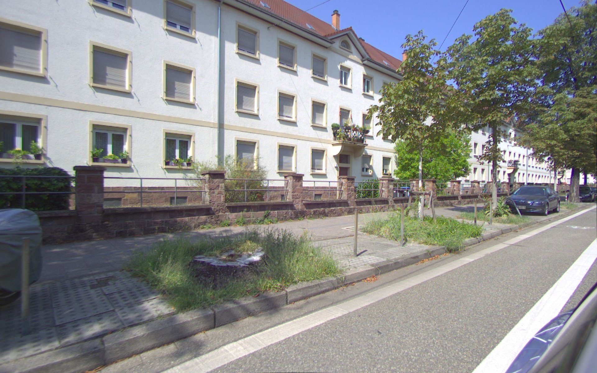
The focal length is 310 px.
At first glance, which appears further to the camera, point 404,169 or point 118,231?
point 404,169

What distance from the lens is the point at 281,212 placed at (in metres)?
10.4

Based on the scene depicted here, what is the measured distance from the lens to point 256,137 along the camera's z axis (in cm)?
1687

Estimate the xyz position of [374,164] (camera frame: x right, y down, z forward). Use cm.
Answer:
(619, -140, 2400)

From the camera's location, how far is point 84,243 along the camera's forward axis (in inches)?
248

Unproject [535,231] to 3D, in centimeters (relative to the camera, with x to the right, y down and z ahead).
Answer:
(774, 149, 991)

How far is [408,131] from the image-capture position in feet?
26.2

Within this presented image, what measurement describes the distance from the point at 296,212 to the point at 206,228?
355cm

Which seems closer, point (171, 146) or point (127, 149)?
point (127, 149)

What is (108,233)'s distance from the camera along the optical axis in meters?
7.08

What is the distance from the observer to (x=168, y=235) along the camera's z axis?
282 inches

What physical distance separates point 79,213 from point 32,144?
21.6 feet

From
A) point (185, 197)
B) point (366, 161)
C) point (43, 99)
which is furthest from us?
point (366, 161)

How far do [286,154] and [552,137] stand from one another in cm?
1758

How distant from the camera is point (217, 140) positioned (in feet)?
50.4

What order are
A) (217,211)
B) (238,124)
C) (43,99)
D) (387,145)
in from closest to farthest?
(217,211) → (43,99) → (238,124) → (387,145)

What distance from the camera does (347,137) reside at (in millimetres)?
20624

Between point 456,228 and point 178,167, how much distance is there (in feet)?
37.7

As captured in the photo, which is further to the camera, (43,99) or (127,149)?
(127,149)

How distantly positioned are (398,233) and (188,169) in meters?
10.3

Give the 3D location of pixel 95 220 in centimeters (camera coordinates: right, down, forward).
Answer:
(-447, 82, 693)

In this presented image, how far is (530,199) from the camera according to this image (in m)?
15.7

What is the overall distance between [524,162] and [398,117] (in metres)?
56.3
